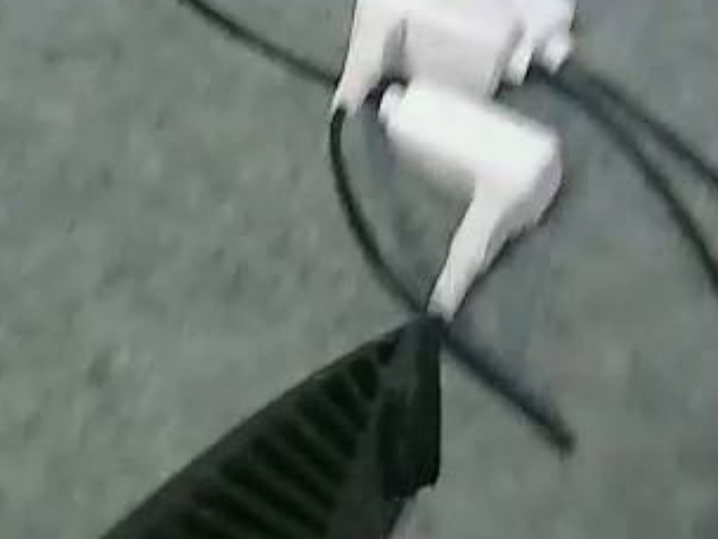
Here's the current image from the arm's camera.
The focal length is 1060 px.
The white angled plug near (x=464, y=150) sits 11.7 in from the camera.
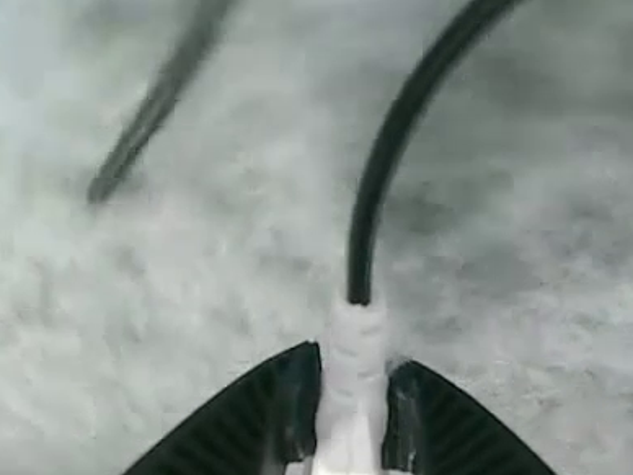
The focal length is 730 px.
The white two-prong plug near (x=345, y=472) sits 5.0 in from the camera.
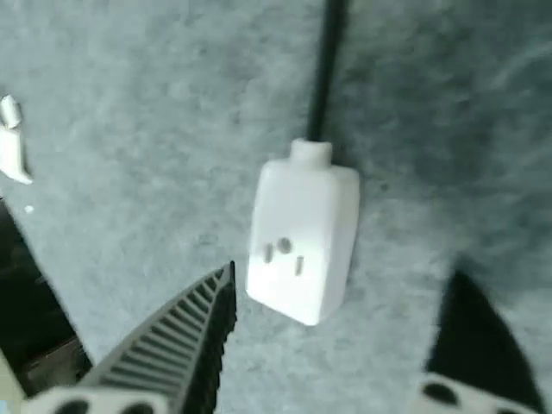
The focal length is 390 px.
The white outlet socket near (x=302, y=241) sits 5.1 in from the camera.
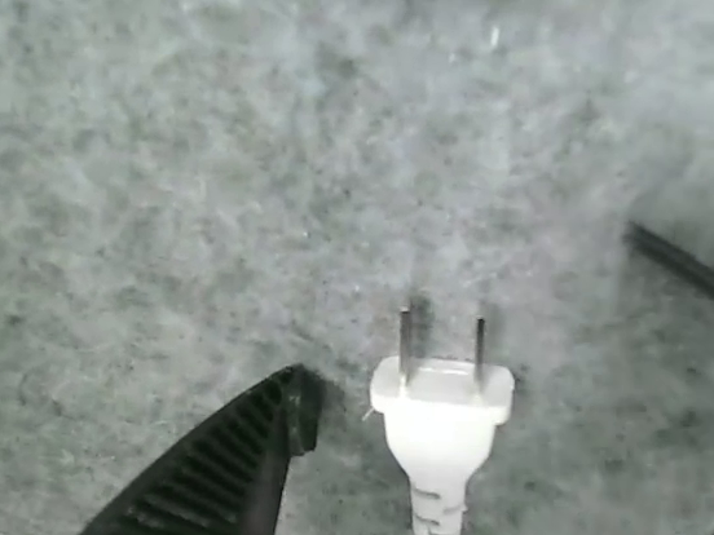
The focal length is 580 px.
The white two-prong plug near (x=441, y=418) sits 4.5 in from the camera.
